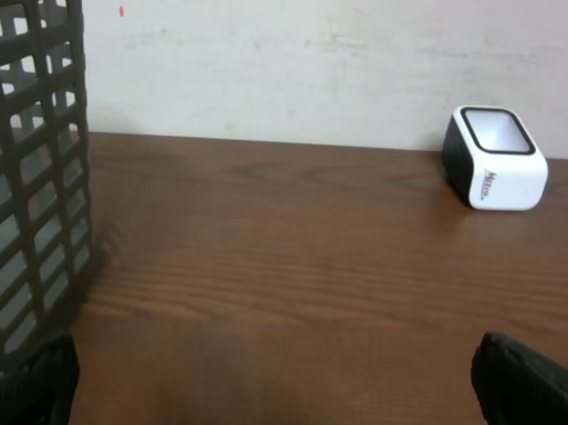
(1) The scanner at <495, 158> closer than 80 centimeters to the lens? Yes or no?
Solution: Yes
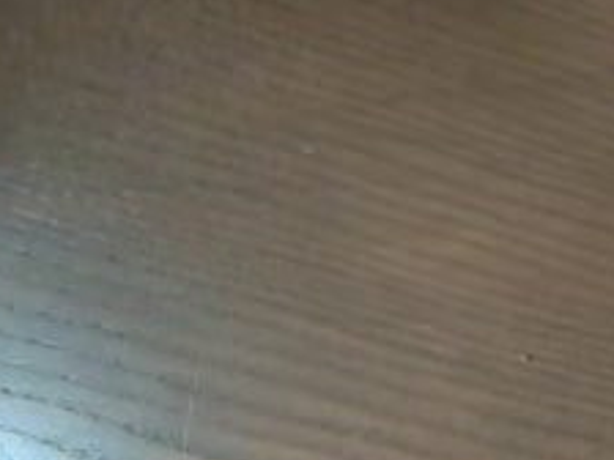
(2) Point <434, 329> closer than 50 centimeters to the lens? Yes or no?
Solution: Yes
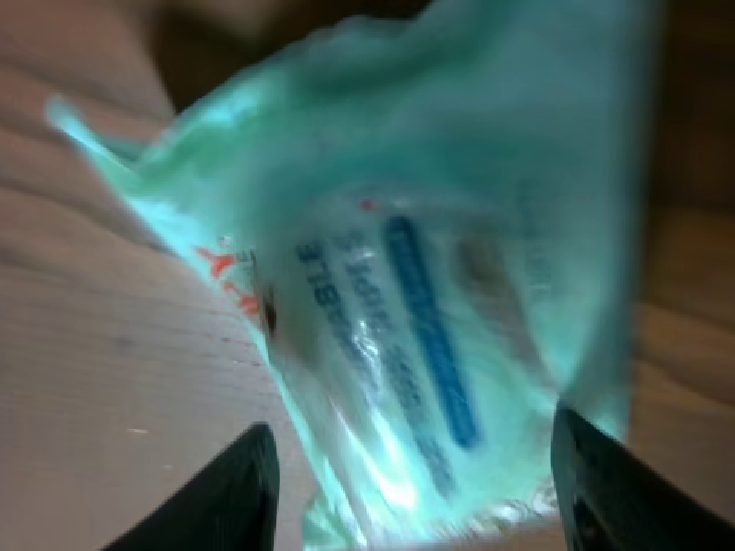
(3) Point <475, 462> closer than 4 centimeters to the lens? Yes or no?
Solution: No
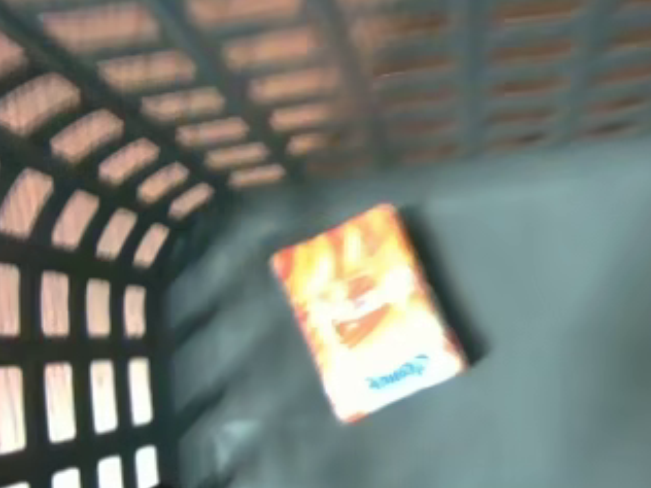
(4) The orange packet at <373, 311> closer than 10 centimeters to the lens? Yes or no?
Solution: No
